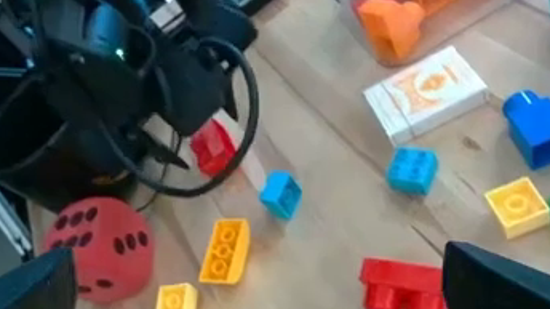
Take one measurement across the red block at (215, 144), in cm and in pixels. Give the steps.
True size ≈ 4.5 cm
Edges: (197, 163), (227, 133)
Size in pixels = √((227 - 197)² + (163 - 133)²) = 42 px
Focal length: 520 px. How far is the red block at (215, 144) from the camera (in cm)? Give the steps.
Distance = focal length × true size / size in pixels = 520 × 4.5 / 42 = 55.7 cm
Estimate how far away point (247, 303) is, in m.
0.462
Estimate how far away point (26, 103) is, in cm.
64.6
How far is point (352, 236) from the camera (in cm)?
44.8
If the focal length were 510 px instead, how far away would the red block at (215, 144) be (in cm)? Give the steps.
Distance = focal length × true size / size in pixels = 510 × 4.5 / 42 = 54.6 cm
